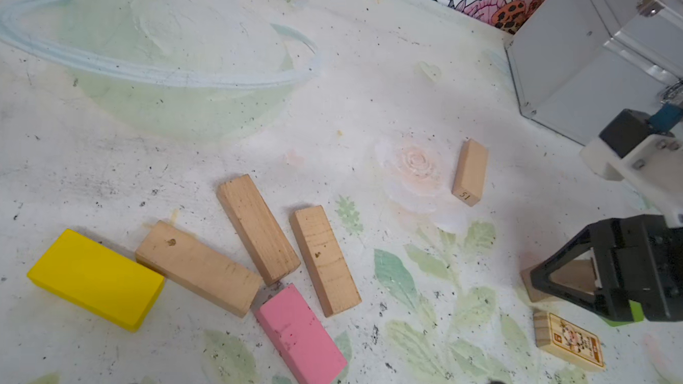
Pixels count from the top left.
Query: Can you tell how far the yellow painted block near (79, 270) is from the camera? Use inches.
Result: 7 inches.
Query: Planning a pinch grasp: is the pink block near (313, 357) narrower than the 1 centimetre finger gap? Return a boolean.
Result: False
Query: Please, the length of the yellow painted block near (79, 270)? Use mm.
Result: 62 millimetres.
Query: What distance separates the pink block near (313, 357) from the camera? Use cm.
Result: 21 centimetres.
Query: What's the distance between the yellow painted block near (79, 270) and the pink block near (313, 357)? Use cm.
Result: 14 centimetres.
